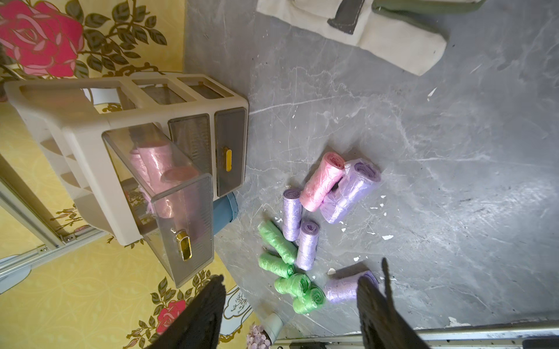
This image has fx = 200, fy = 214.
Q: Seen from in front of a backlit sign showing this photo, does the crinkled pink roll at (329, 172) appear to the right or left of the gold handle at (183, 239)?
A: right
Q: To make the lilac roll at (360, 181)'s bounding box enclose the gold handle at (183, 239) as well, do you extend it on the left or right side?
A: left
